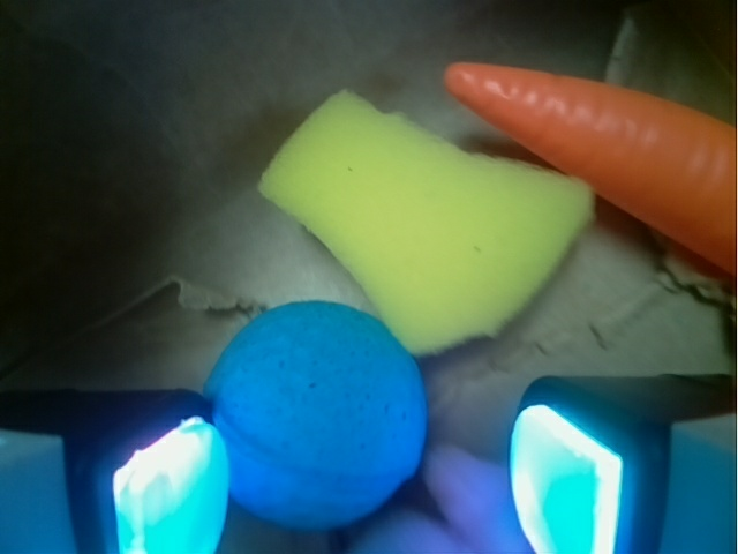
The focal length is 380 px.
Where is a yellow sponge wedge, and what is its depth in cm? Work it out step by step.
Location: (427, 238)
Edges: (328, 98), (530, 299)
Span in the image = sqrt((530 - 328)**2 + (299 - 98)**2) = 285 px
Actual span ~ 5.6 cm
Distance = focal length * actual span / span in the image = 380 * 5.6 / 285 = 7.5 cm
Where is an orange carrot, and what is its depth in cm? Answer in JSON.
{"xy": [611, 139], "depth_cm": 6.9}
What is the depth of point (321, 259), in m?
0.10
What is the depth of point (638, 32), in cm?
9.1
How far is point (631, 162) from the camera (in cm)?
6.9
